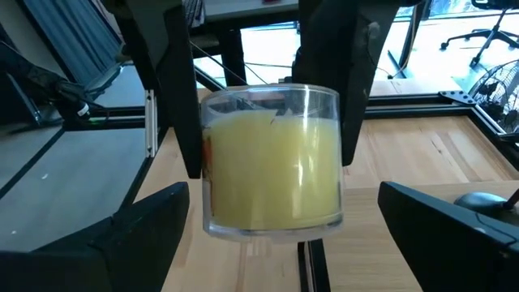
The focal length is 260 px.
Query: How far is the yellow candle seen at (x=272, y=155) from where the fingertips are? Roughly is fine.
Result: Around 4cm to the yellow candle seen at (x=272, y=155).
